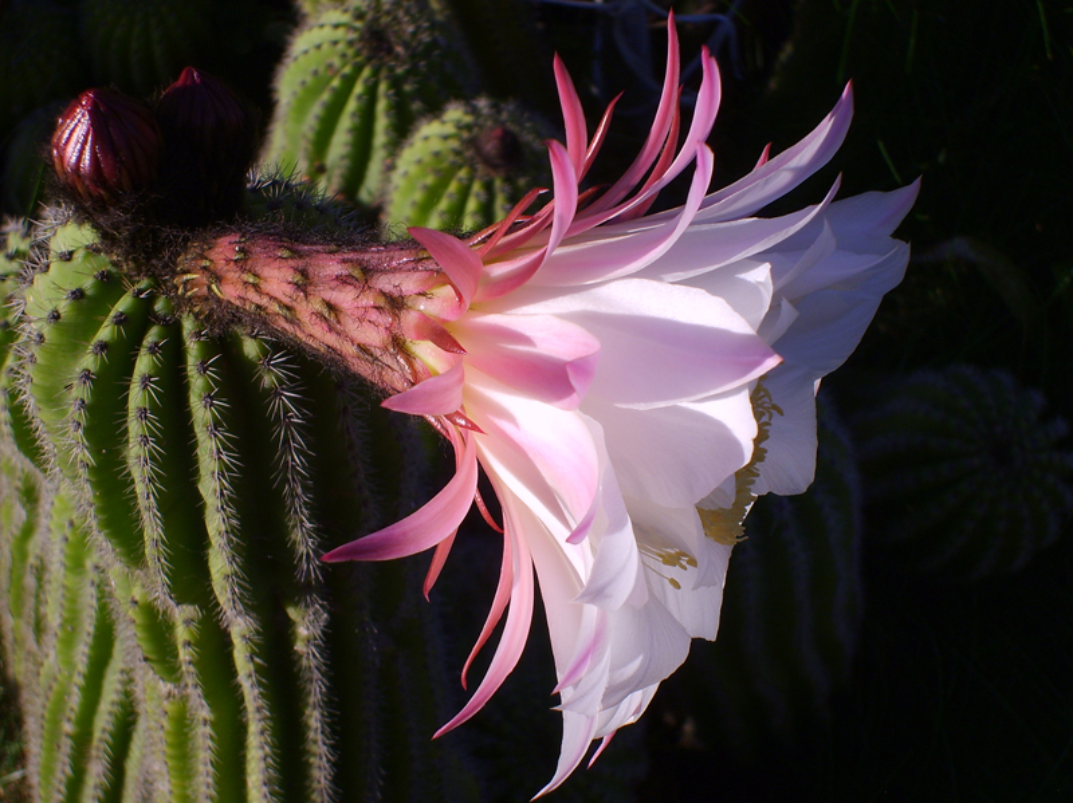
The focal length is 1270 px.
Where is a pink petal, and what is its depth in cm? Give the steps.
Position in the image: (509, 630)
Endpoints: (452, 729), (509, 507)
Apparent size = sqrt((509 - 452)^2 + (729 - 507)^2) = 229 px
Physical size ≈ 5.3 cm
Depth = focal length * physical size / apparent size = 1270 * 5.3 / 229 = 29.4 cm
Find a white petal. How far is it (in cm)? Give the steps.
Position in the image: (659, 341)
Endpoints: (522, 306), (774, 365)
Apparent size = sqrt((774 - 522)^2 + (365 - 306)^2) = 259 px
Physical size ≈ 5.4 cm
Depth = focal length * physical size / apparent size = 1270 * 5.4 / 259 = 26.5 cm
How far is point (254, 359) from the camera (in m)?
0.35
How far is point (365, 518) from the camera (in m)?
0.36
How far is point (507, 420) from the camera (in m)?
0.28
